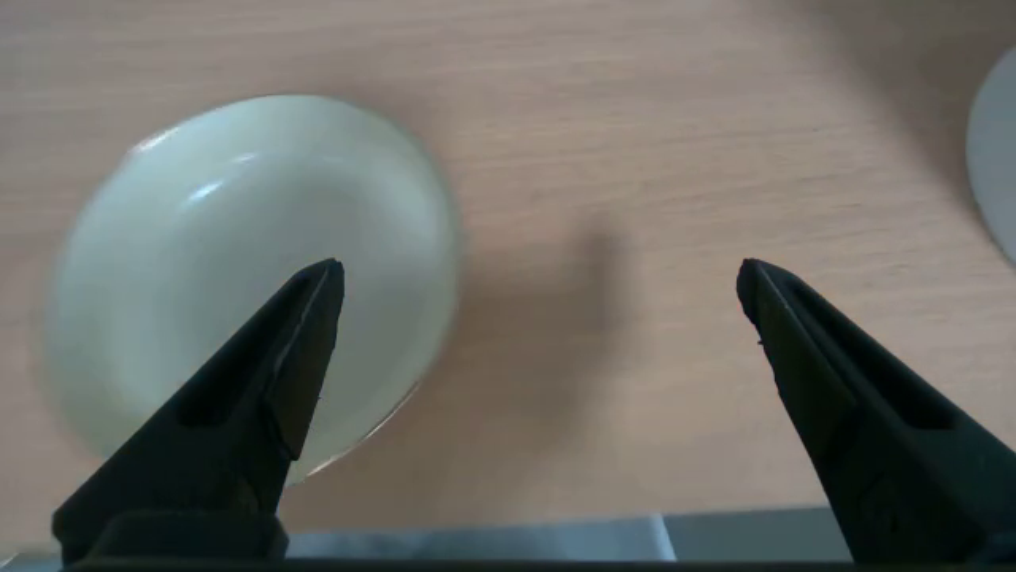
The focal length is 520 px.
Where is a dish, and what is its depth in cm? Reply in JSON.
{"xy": [238, 272], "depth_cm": 19.8}
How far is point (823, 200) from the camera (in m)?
0.189
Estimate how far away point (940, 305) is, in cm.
17.1
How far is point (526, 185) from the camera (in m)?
0.204
